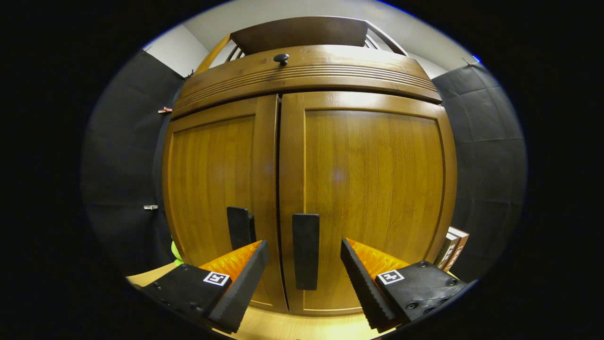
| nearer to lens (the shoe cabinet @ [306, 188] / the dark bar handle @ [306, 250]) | the dark bar handle |
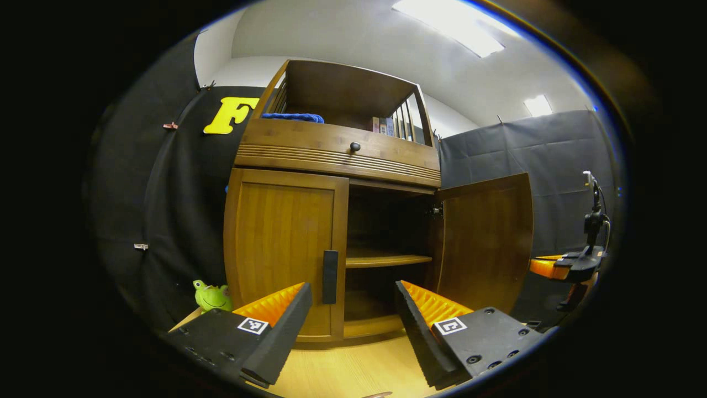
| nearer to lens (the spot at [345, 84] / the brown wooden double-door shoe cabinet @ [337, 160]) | the brown wooden double-door shoe cabinet @ [337, 160] |
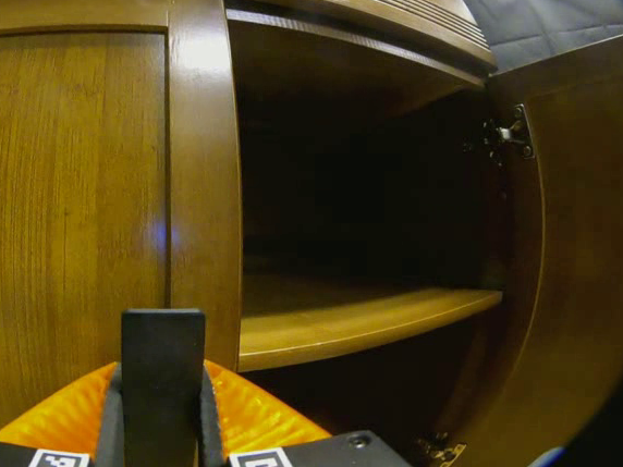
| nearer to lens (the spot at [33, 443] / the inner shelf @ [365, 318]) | the spot at [33, 443] |
